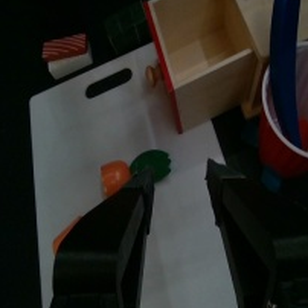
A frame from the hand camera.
how far behind pixel (x=261, y=64), depth-wise, is the salmon sushi seen at (x=63, y=52)?
Answer:
roughly 140 mm
Please estimate how far pixel (x=151, y=287) lies from the salmon sushi seen at (x=63, y=52).
Answer:
roughly 300 mm
Compute the depth of the white cutting board seen at (x=81, y=142) in camera coordinates.
Answer:
roughly 369 mm
How far away does pixel (x=298, y=107) sit from the point where this was shot?
Answer:
roughly 279 mm
Pixel (x=151, y=287) — depth?
Answer:
roughly 290 mm
Judging from the image, how far is the white cutting board seen at (x=81, y=142) from pixel (x=207, y=136)?
Answer:
roughly 189 mm
Could you check which is nearer to the camera, pixel (x=40, y=40) or pixel (x=112, y=34)?
Answer:
pixel (x=112, y=34)
